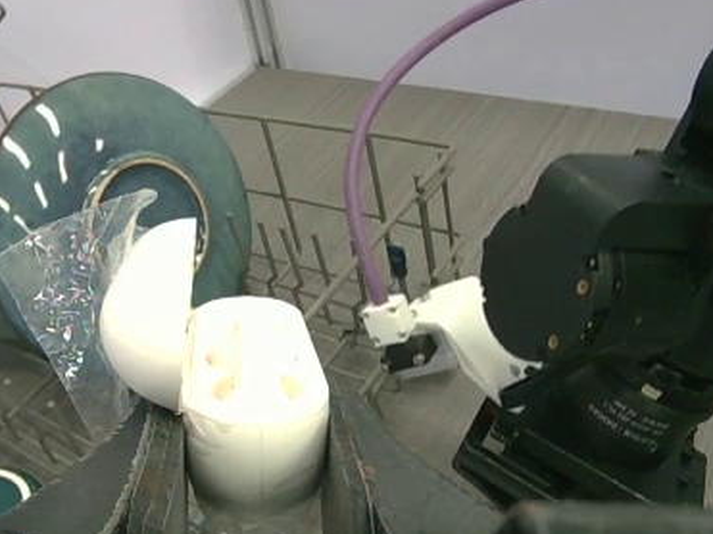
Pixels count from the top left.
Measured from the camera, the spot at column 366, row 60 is 95.1 cm away.
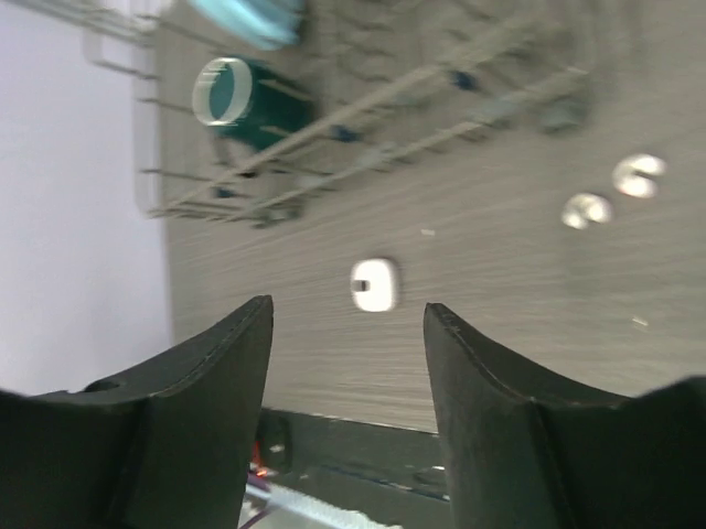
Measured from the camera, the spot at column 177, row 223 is 75.5 cm away.
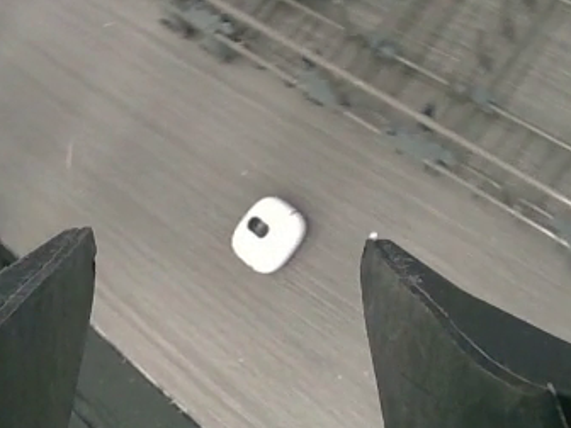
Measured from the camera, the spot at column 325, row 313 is 48.8 cm away.
